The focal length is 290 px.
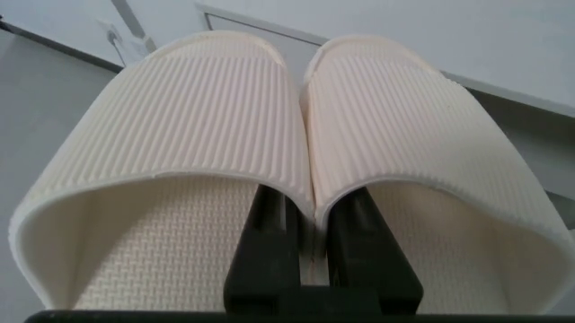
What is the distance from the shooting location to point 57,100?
1553 millimetres

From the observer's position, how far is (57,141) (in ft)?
4.86

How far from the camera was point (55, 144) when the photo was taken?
147.6 cm

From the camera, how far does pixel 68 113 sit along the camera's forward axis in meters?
1.52

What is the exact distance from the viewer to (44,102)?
1.56 m
